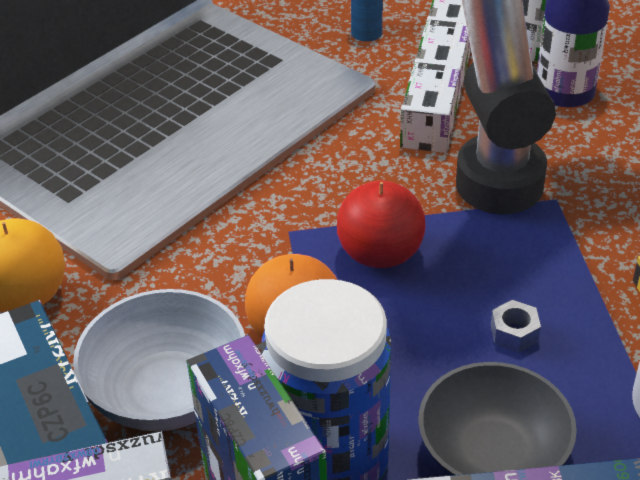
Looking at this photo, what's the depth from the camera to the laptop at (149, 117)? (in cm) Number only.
102.5
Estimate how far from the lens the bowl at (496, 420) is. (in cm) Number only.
77.8
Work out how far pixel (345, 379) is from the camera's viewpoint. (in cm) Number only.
65.6
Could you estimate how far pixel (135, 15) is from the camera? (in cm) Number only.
110.6
